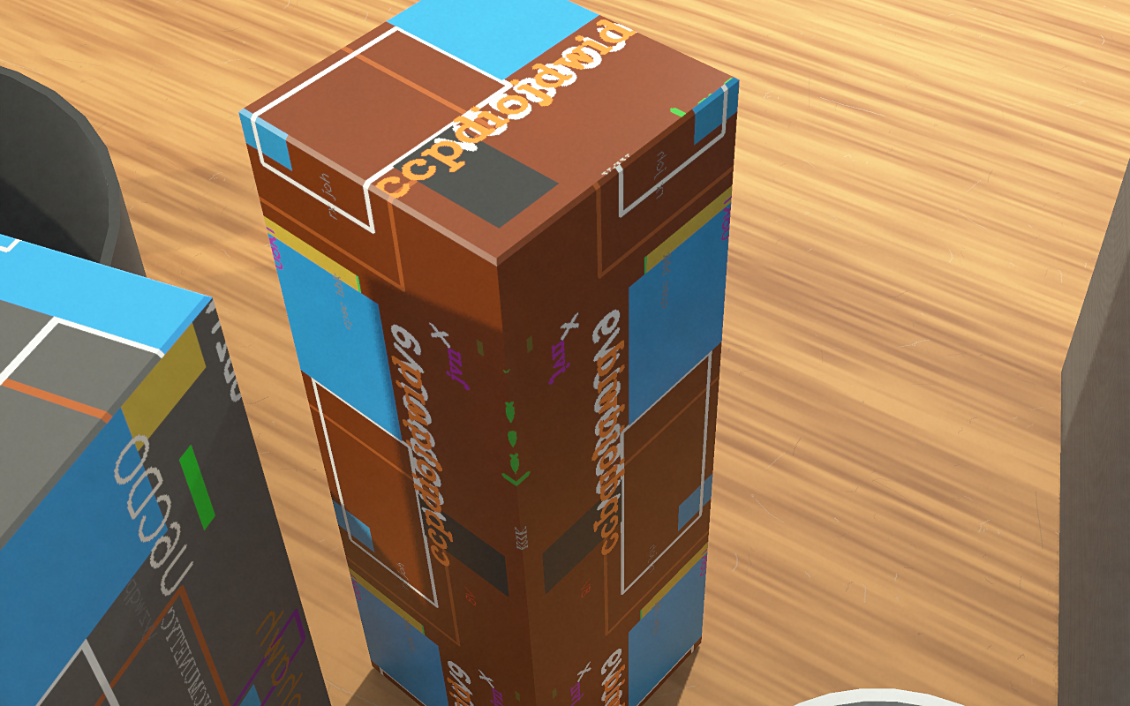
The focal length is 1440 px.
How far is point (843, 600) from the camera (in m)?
0.428
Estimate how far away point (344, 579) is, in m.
0.439
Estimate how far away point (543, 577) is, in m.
0.314
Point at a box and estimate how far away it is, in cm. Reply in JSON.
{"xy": [509, 339], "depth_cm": 25.6}
